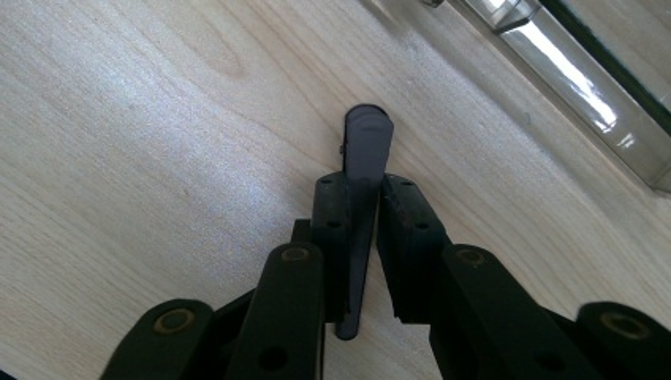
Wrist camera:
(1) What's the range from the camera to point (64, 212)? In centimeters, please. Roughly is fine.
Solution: 11
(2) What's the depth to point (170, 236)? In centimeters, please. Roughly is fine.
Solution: 11
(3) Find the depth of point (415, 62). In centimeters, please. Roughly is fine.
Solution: 10
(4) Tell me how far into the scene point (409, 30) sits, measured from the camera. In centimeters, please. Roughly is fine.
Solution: 10
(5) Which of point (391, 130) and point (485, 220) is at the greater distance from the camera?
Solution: point (485, 220)
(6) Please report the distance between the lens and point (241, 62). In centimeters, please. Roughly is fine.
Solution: 10
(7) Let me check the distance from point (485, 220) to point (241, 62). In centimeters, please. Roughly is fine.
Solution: 9
